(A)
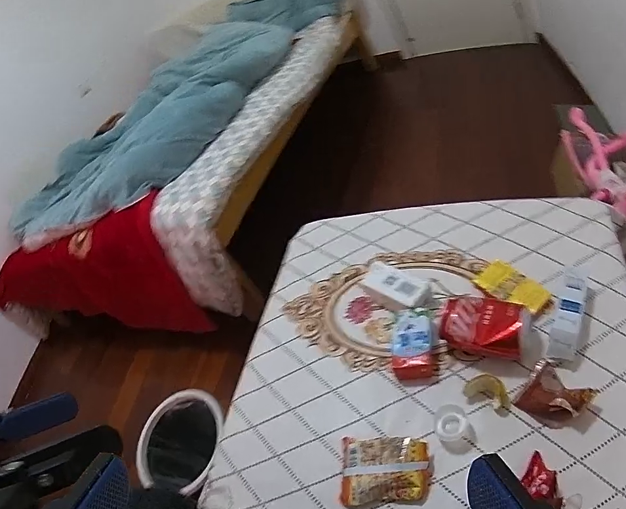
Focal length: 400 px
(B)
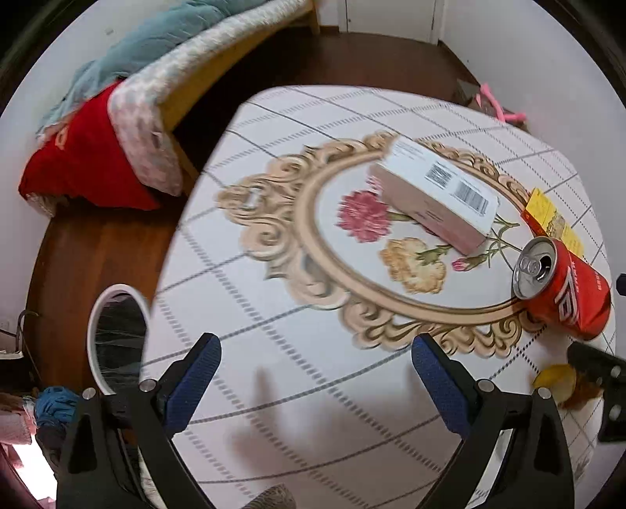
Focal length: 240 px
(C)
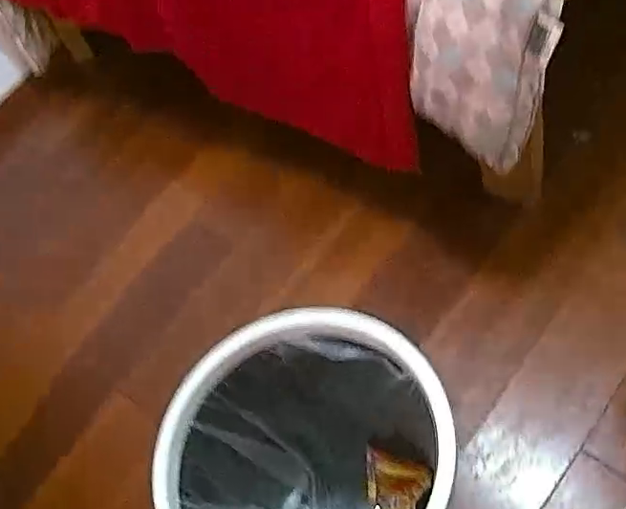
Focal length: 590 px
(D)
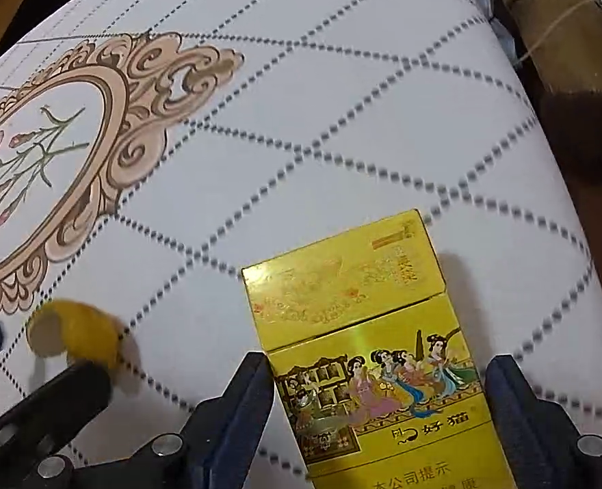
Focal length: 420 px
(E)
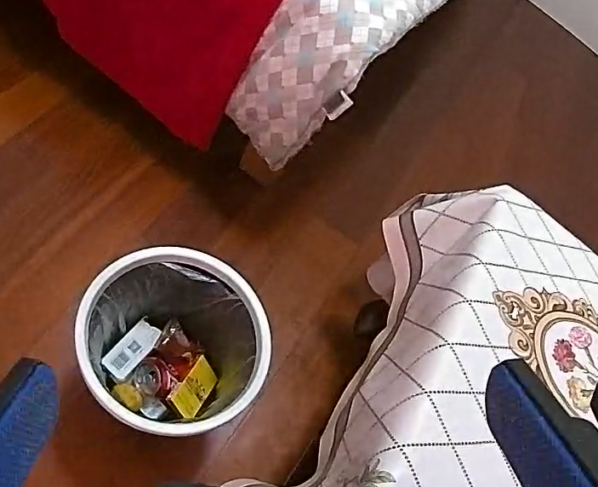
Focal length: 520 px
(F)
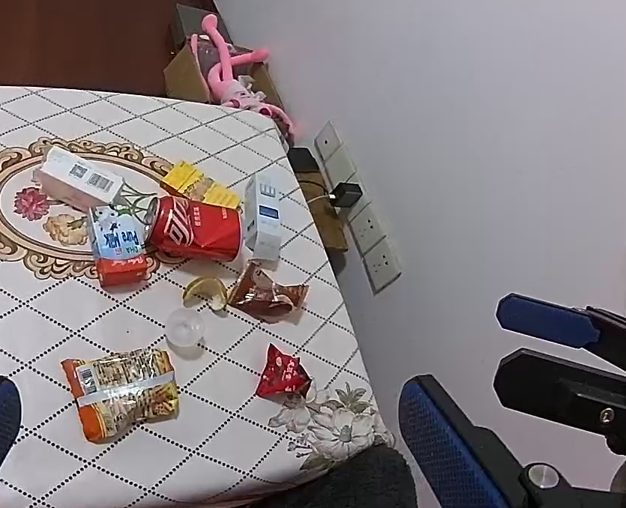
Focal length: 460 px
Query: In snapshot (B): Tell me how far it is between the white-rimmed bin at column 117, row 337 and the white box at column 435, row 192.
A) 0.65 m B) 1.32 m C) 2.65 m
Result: A
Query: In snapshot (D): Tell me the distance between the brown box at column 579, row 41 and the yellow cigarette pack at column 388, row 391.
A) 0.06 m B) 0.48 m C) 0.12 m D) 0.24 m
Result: B
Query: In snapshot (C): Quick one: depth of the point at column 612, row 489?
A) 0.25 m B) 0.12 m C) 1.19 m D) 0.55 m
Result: D
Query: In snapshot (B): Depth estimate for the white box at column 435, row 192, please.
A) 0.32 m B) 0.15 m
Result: B
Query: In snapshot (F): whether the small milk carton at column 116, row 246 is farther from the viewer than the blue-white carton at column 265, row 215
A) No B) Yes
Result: A
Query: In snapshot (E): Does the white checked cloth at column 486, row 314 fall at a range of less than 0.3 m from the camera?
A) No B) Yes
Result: A
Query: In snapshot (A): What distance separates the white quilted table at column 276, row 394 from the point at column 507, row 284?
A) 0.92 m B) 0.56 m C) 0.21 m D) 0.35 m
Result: D
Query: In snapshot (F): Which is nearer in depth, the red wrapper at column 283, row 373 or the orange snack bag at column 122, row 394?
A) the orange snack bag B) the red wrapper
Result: A
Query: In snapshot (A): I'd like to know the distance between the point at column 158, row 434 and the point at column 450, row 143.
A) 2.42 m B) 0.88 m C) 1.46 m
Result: C
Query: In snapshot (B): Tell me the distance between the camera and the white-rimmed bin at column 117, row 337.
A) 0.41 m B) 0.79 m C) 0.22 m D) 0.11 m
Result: A
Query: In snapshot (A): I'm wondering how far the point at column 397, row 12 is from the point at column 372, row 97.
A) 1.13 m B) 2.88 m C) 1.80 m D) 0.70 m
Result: D
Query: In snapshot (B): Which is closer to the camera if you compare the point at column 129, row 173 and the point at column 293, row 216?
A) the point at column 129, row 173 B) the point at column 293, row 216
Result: B
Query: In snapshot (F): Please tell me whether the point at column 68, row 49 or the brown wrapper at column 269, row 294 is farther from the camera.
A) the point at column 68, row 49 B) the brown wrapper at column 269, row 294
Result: A
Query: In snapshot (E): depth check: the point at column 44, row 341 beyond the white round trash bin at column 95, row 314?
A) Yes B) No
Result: A
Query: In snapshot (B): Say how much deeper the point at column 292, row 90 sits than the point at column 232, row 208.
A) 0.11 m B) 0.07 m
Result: B
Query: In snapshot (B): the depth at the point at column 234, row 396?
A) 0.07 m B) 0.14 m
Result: B
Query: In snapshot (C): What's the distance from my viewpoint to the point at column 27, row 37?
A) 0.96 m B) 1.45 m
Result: B
